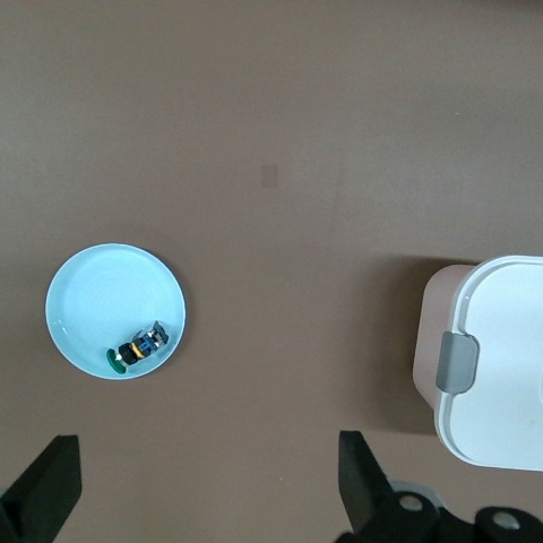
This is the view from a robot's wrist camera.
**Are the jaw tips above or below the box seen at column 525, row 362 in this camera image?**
Below

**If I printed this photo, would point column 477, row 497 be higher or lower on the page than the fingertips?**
Lower

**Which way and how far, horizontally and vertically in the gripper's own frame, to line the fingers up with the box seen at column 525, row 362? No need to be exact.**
Right 0.31 m, down 0.05 m

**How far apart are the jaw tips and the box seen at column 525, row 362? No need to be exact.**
0.43 m

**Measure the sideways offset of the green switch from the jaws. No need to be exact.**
Left 0.12 m

